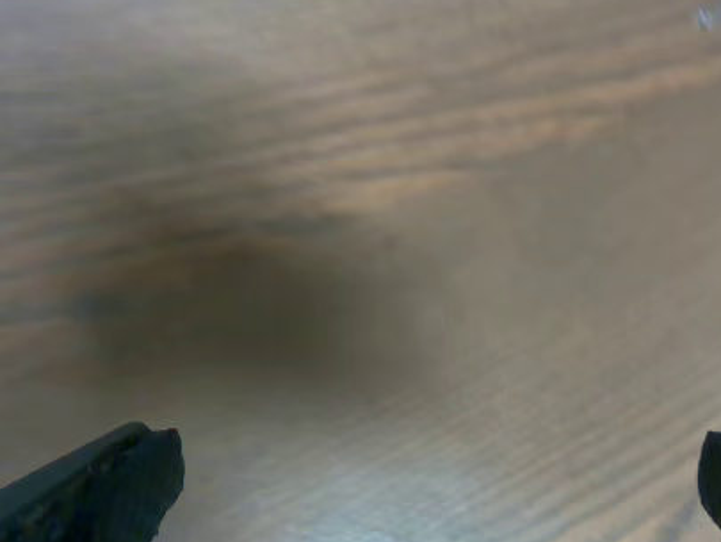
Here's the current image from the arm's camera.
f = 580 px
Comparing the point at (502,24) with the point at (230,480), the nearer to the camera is the point at (230,480).
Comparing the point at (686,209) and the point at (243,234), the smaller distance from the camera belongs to the point at (243,234).
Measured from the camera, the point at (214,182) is 10.3 in away.
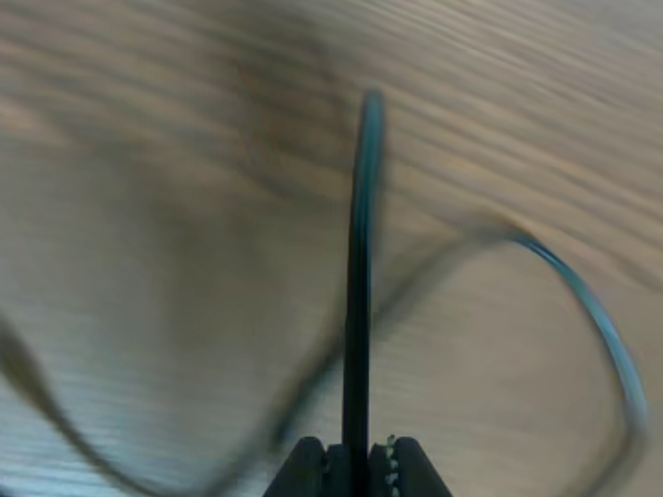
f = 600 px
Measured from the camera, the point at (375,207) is 9.9 in away.
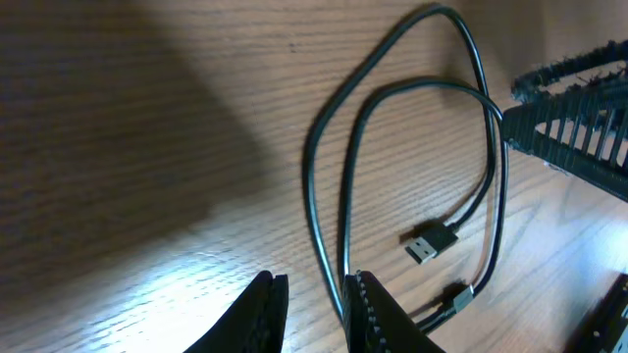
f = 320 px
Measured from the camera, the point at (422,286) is 7.5 in away.
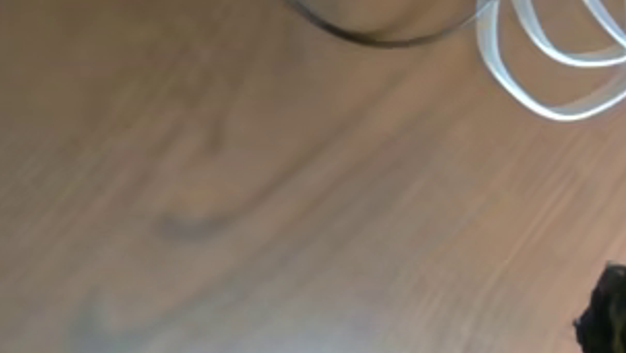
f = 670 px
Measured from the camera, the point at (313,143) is 15.6 in away.
